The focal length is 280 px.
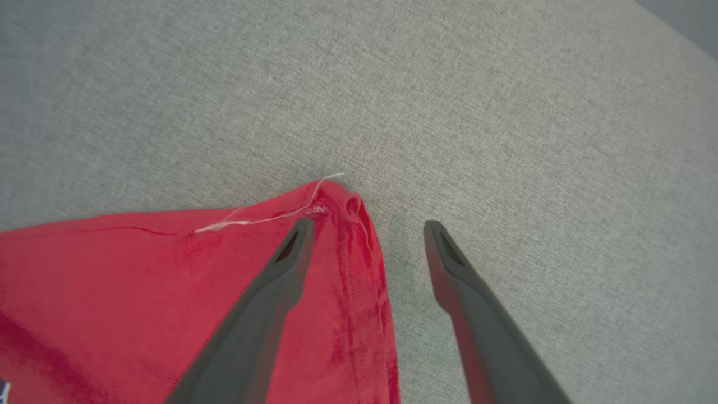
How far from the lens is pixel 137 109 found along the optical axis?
0.132 meters

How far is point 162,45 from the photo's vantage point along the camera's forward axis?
0.433 ft

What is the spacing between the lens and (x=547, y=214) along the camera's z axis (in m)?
0.148

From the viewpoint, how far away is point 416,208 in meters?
0.143

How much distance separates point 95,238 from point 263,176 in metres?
0.088

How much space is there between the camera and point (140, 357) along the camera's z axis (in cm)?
13.3

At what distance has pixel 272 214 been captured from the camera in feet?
0.448

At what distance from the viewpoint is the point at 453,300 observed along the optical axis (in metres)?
0.079

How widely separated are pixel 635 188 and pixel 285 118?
0.651 ft

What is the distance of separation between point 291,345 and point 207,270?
0.183 feet

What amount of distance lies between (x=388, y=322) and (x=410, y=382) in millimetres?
38

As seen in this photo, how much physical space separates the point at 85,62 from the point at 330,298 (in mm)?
170

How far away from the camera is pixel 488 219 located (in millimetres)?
145

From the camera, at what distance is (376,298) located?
0.458 feet

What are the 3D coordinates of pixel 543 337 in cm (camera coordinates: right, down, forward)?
(10.3, 7.5, 15.0)

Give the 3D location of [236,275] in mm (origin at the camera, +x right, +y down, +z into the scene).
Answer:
(-59, 37, 136)

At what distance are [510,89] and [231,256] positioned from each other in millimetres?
168

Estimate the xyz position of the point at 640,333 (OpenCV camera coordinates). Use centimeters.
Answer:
(16.8, 7.8, 15.5)
